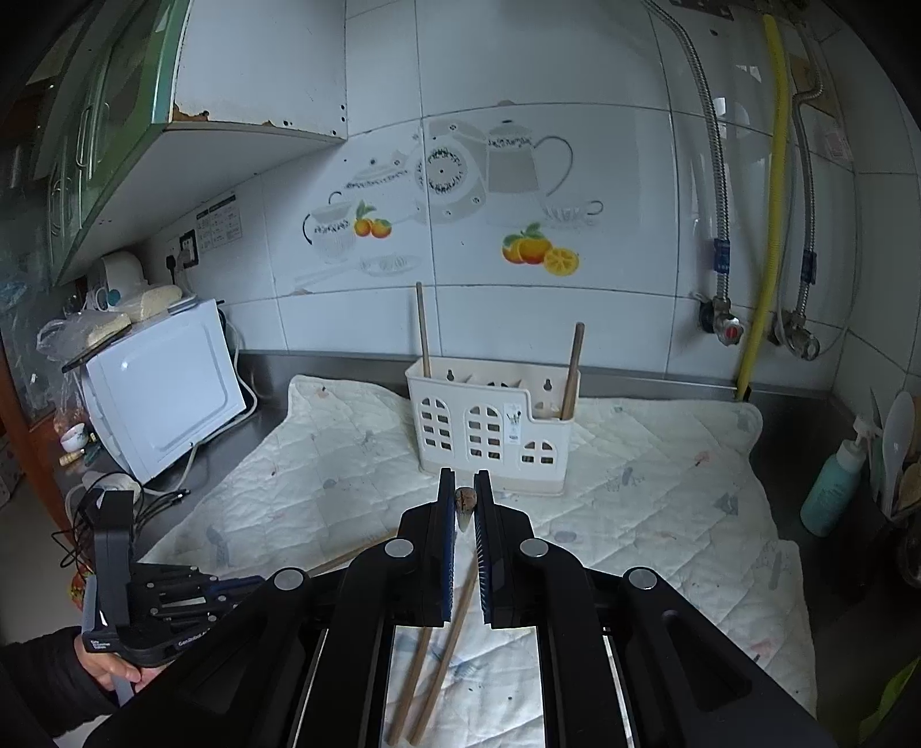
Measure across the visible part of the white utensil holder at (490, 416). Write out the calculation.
True span ≈ 18.6 cm
Opposite edges: (414, 418), (570, 432)
Span in pixels = √((570 − 414)² + (432 − 418)²) = 157 px
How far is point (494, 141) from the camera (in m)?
0.371
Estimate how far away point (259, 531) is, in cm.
36.5
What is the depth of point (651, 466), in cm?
42.7
